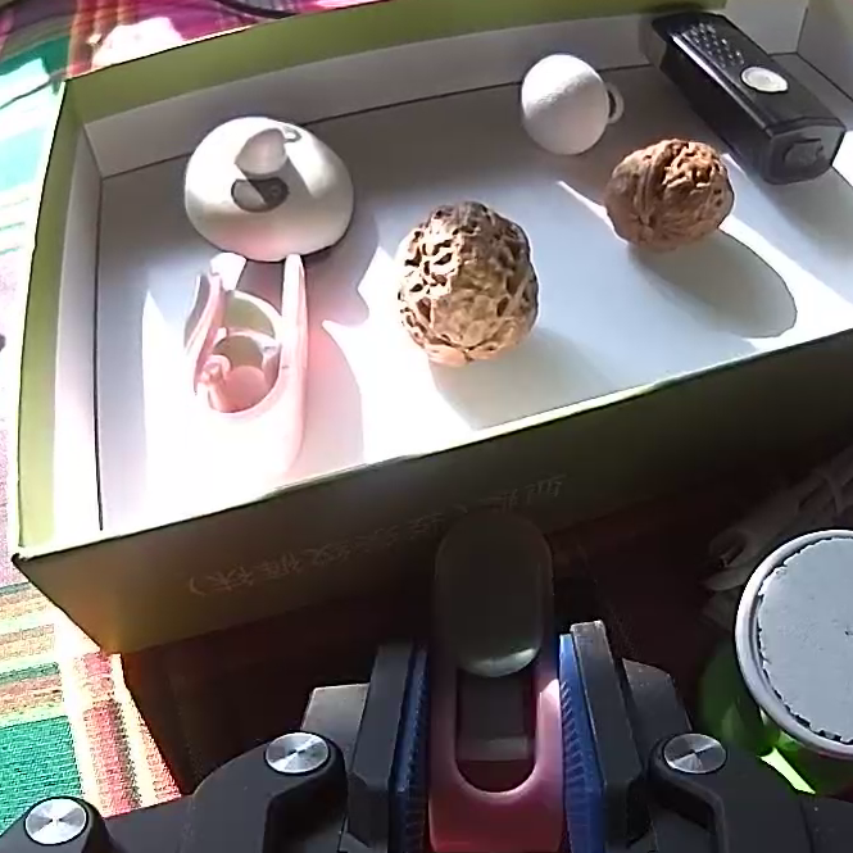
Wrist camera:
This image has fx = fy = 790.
Input: Judging by the image, how wide do you think the rough dark walnut located at (464, 289) is in cm? Number only.
Output: 2.6
Input: How far is the rough dark walnut located at (464, 289) from where the picture was taken in cm? Number only.
Output: 14.0
